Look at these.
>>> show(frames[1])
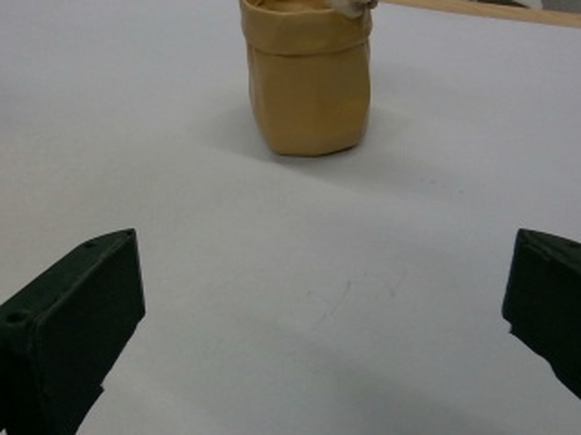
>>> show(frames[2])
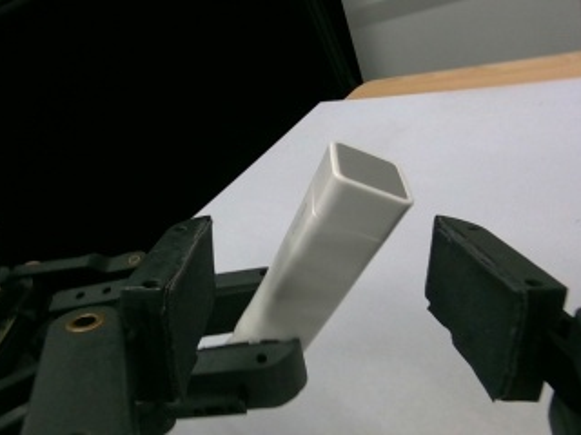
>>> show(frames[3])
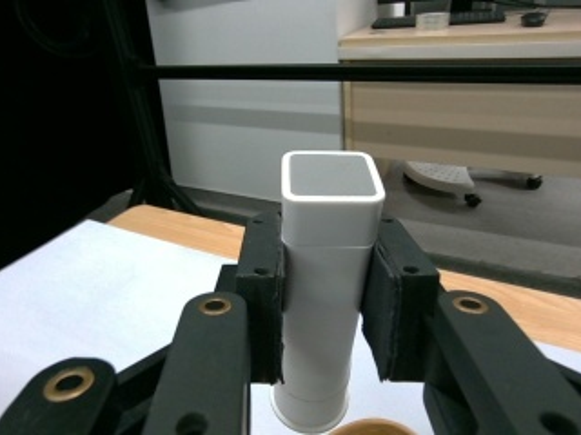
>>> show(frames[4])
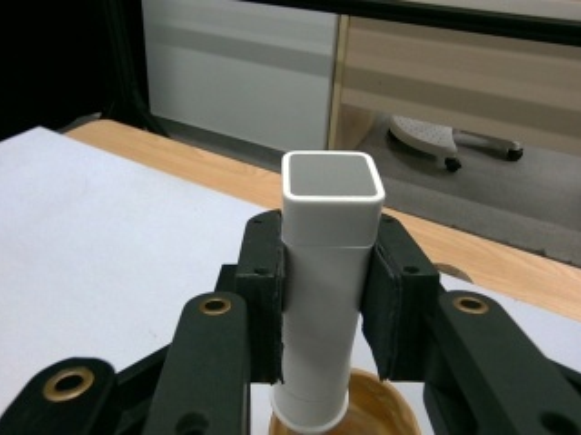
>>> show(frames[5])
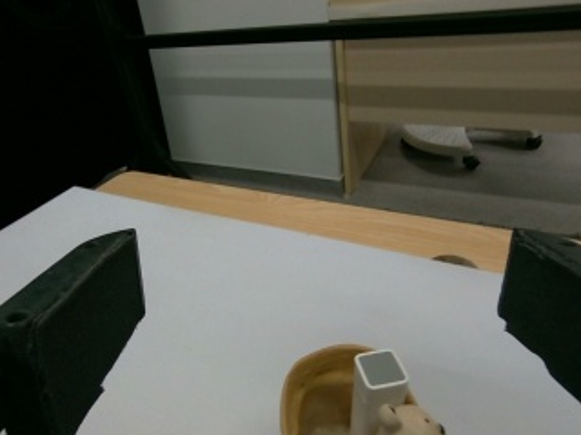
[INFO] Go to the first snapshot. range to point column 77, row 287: 6.7 cm
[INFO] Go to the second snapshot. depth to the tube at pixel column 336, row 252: 9.2 cm
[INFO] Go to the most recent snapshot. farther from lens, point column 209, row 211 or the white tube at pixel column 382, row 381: Point column 209, row 211
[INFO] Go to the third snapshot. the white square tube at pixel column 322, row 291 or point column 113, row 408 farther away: The white square tube at pixel column 322, row 291
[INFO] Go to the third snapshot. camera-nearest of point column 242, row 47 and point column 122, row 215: Point column 122, row 215
